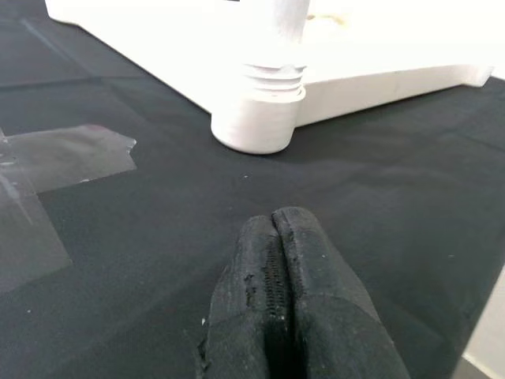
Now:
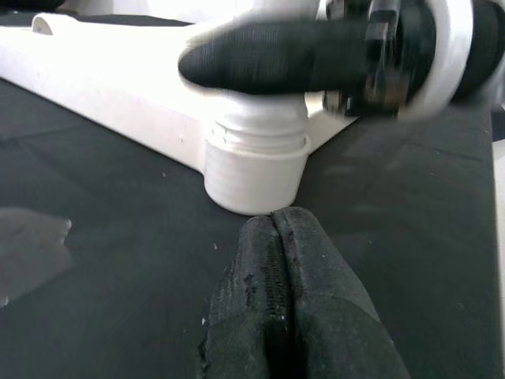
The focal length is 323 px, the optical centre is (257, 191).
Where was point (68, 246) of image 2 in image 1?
[132, 156]
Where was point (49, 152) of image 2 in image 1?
[125, 91]
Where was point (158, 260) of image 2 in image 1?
[199, 179]
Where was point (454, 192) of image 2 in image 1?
[487, 179]
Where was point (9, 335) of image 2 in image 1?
[87, 200]
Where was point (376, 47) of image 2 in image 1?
moved
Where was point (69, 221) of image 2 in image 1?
[134, 140]
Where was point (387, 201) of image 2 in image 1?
[413, 174]
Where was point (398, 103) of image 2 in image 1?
moved
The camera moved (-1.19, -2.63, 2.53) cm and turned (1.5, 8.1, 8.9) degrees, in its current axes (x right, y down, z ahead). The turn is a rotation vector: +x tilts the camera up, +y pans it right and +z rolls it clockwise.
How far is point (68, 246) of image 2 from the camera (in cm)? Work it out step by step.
Same point in image 1: (132, 156)
Lens distortion: small
Without the rotation = (132, 156) rotated by (-1.5, -8.1, -8.9) degrees = (73, 187)
Disparity in y = 187 - 246 = -59 px
Pixels from centre = 187 - 191 = -4 px
Depth = (focal length * move down - pixels from centre * move ahead) / disparity = (323 * (-2.63) - (-4) * 2.53) / (-59) = (-849.49 - (-10.12)) / (-59) = -839.37 / (-59) = 14.2 cm
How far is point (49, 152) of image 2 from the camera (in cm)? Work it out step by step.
Same point in image 1: (125, 91)
Lens distortion: small
Without the rotation = (125, 91) rotated by (-1.5, -8.1, -8.9) degrees = (55, 120)
Disparity in y = 120 - 152 = -32 px
Pixels from centre = 120 - 191 = -71 px
Depth = (focal length * move down - pixels from centre * move ahead) / disparity = (323 * (-2.63) - (-71) * 2.53) / (-32) = (-849.49 - (-179.63)) / (-32) = -669.86 / (-32) = 20.9 cm
